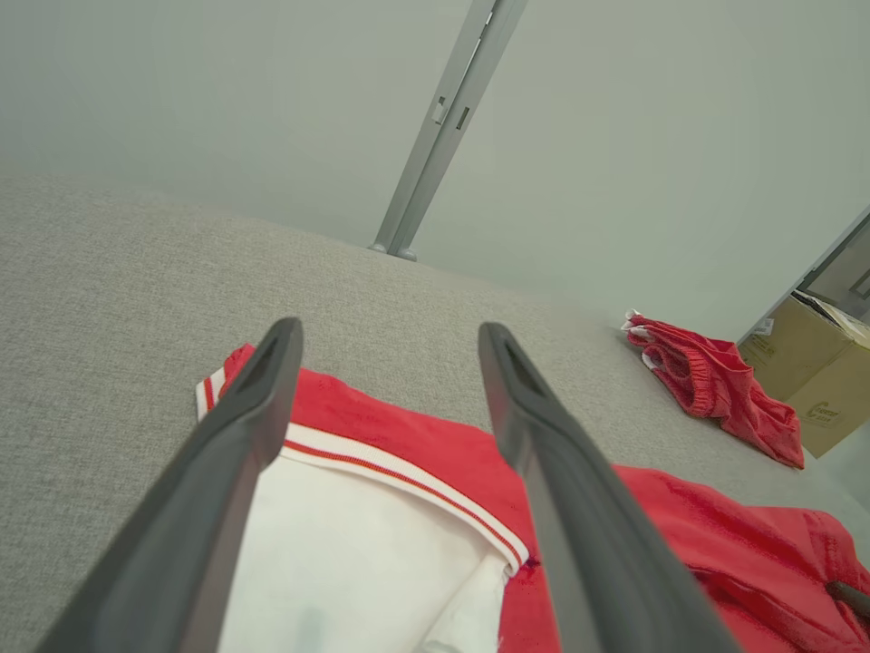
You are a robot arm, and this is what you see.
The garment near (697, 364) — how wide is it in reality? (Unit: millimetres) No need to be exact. 63 mm
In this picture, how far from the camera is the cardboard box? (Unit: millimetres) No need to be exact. 810 mm
